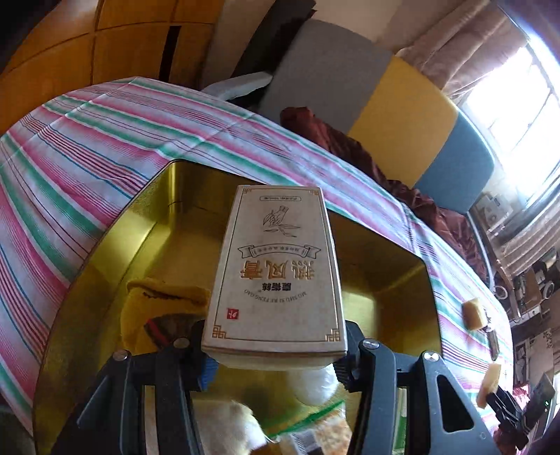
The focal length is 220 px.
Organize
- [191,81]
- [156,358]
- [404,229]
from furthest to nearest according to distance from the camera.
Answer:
1. [191,81]
2. [404,229]
3. [156,358]

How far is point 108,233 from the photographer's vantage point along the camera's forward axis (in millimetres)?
100

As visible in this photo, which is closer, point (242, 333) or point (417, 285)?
point (242, 333)

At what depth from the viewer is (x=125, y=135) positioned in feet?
0.712

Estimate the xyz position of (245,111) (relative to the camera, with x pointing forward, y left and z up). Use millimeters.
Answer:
(345, 56, 248)

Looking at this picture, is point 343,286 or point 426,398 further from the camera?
point 343,286

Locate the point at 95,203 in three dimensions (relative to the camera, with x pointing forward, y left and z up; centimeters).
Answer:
(15.5, 17.9, 4.0)

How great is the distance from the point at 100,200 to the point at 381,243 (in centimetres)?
28.2

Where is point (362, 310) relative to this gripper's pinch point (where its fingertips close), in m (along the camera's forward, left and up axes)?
(0.065, -0.087, -0.032)

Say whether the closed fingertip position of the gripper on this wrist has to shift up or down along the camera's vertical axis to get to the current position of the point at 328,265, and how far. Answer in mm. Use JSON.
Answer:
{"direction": "up", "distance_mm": 25}

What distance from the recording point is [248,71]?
2.302 feet

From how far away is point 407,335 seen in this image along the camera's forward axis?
0.581 feet

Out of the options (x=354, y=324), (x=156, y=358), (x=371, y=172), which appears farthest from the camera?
(x=371, y=172)

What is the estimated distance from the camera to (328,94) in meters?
0.665

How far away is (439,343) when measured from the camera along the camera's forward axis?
5.35 inches

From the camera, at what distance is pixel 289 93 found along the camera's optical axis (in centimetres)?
69.8

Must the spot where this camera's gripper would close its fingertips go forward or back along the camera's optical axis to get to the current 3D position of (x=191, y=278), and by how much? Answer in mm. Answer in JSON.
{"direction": "forward", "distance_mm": 26}

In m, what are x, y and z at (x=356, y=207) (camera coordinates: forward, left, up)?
(0.288, -0.116, 0.051)

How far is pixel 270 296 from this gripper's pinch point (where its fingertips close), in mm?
51

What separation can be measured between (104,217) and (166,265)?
85 millimetres

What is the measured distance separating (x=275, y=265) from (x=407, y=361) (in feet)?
0.230

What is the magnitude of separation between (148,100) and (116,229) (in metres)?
0.340

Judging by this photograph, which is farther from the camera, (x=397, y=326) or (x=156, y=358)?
(x=397, y=326)

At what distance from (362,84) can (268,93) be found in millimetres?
380

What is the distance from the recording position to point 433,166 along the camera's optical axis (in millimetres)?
705

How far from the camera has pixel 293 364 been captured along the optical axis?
0.260ft

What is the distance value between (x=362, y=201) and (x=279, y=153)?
144 mm
